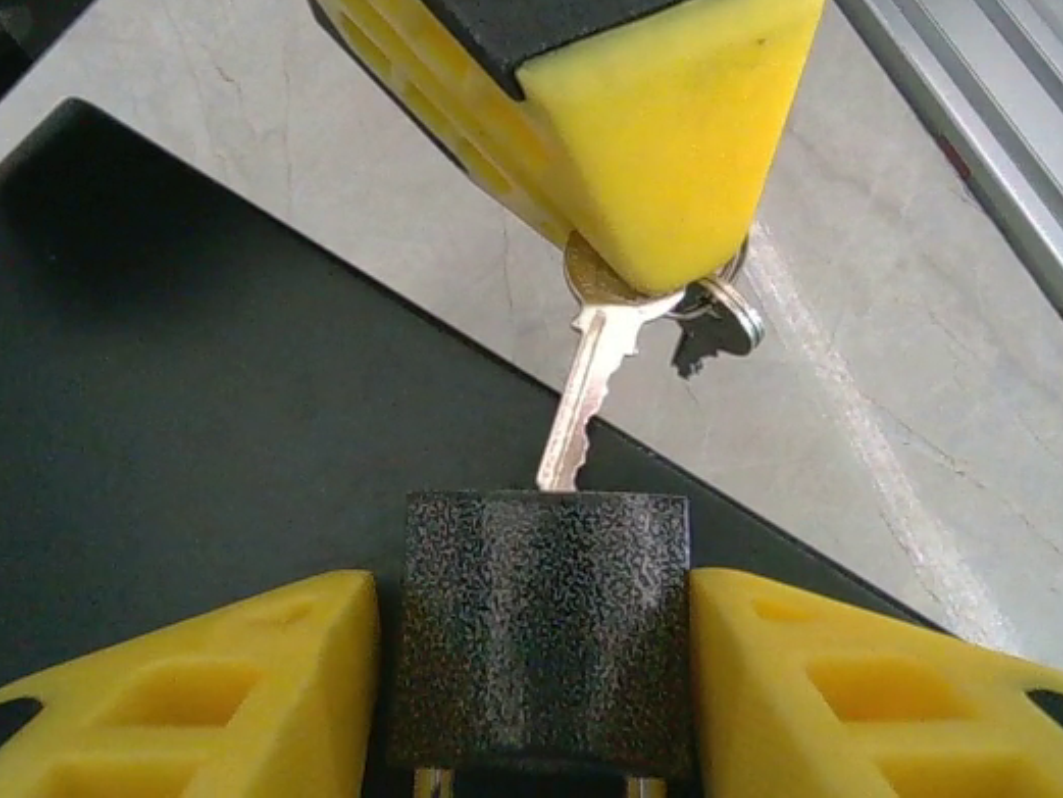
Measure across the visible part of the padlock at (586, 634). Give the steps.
Physical span ≈ 3.0 cm
Endpoints: (402, 634), (688, 634)
Apparent span = 688 - 402 = 286 px
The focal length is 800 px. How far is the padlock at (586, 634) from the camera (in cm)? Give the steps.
Distance = focal length * physical span / apparent span = 800 * 3.0 / 286 = 8.4 cm
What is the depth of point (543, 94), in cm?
7.6
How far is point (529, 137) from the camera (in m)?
0.087
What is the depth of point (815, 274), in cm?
29.3
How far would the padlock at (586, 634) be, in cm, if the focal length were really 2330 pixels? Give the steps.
Distance = focal length * physical span / apparent span = 2330 * 3.0 / 286 = 24.4 cm
